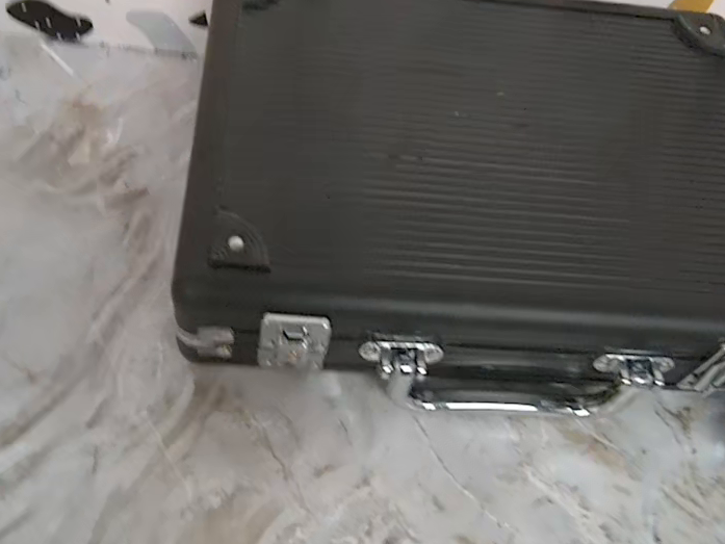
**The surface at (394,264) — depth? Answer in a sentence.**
Seen from the camera, the surface at (394,264) lies at a depth of 28.9 centimeters.

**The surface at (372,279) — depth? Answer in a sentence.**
Seen from the camera, the surface at (372,279) lies at a depth of 28.4 centimeters.

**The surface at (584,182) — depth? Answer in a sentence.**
Seen from the camera, the surface at (584,182) lies at a depth of 32.7 centimeters.

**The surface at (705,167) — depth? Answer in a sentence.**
Seen from the camera, the surface at (705,167) lies at a depth of 34.2 centimeters.

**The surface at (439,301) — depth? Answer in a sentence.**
Seen from the camera, the surface at (439,301) lies at a depth of 28.5 centimeters.

